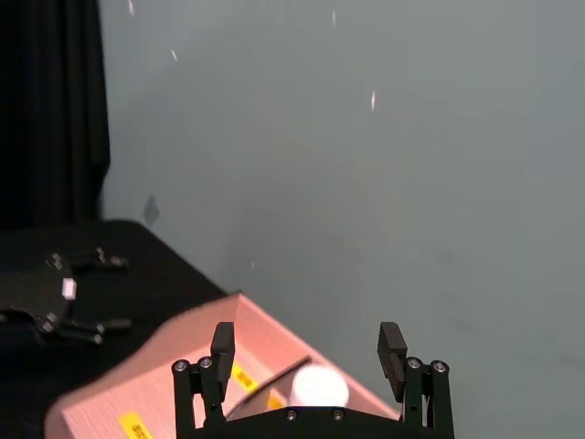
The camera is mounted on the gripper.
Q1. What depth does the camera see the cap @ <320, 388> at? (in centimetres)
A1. 21.5cm.

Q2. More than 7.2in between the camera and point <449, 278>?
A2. Yes

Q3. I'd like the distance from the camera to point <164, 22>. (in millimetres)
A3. It's about 669mm away.

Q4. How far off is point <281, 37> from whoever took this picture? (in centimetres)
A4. Approximately 48.6cm.

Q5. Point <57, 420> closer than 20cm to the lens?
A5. No

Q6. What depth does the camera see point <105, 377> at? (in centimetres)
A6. I'd estimate 30.3cm.

